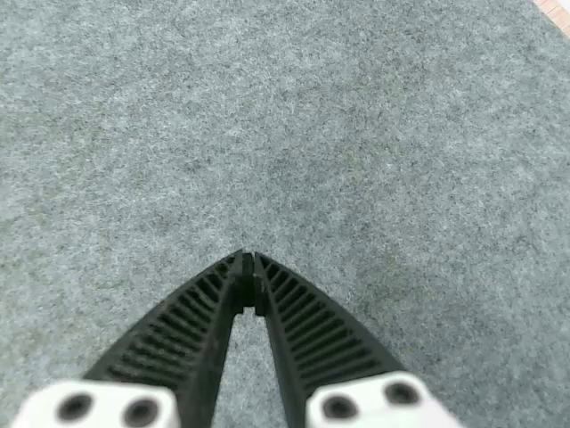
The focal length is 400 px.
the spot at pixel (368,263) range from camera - 18.3 cm
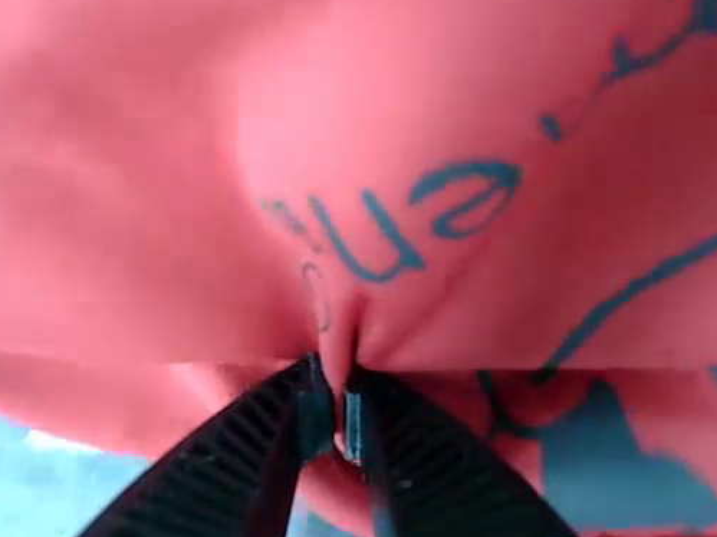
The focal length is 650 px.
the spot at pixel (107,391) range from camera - 14.6 cm
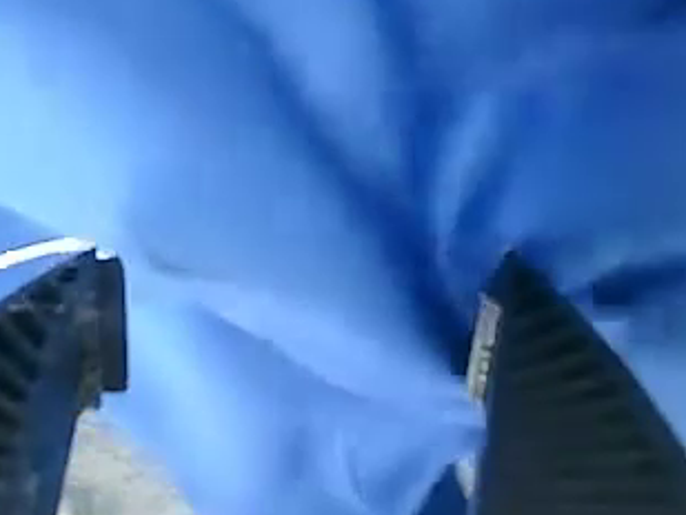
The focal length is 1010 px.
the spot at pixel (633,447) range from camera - 10.1 cm
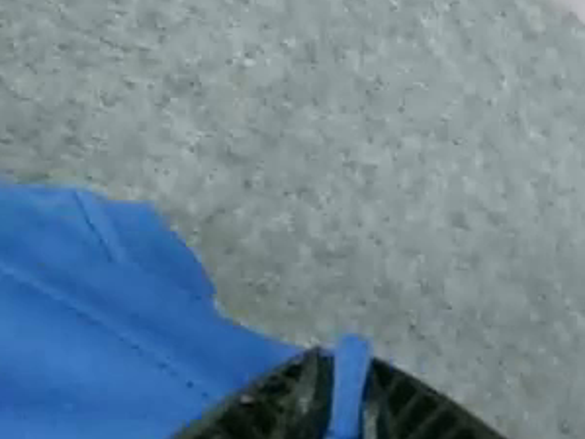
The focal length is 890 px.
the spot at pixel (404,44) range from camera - 40.4 cm
